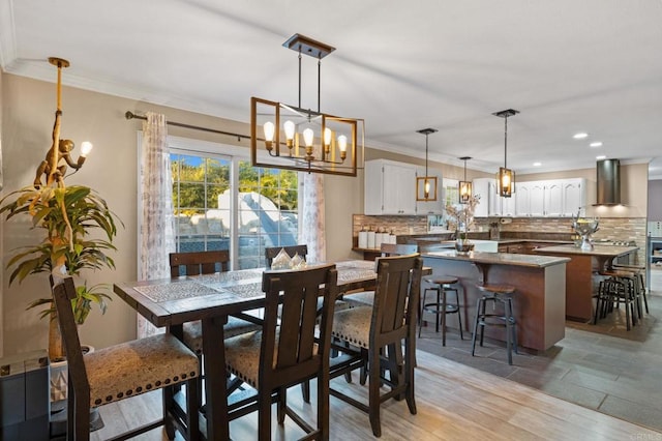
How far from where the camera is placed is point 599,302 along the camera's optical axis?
4.66 m

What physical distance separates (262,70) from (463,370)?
309cm

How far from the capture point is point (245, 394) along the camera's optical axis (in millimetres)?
2203

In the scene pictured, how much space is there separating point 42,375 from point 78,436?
79 cm

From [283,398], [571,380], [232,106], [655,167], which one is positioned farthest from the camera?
[655,167]

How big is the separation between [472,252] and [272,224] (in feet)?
8.05

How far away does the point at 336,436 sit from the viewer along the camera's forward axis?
2.21m

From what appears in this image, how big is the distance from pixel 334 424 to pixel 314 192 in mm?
2967

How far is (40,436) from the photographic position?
2.12 m

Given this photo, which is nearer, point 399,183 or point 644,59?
point 644,59

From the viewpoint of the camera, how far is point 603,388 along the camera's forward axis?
280 centimetres

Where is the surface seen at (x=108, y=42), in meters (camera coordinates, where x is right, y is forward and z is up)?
(-1.55, 2.52, 1.24)

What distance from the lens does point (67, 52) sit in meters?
2.68

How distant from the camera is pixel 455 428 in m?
2.29

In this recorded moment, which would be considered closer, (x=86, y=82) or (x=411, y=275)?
(x=411, y=275)

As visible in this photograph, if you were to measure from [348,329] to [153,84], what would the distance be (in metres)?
2.75

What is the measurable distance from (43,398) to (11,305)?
3.76 feet

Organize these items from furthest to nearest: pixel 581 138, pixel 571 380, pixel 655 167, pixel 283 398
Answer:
pixel 655 167 → pixel 581 138 → pixel 571 380 → pixel 283 398

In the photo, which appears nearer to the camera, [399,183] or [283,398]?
[283,398]

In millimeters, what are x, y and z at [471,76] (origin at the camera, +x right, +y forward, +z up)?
(1181, 3053, 1216)

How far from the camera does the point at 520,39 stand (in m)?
2.42

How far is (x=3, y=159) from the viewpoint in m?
2.80

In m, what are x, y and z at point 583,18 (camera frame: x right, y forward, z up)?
(1.49, 2.14, 1.19)
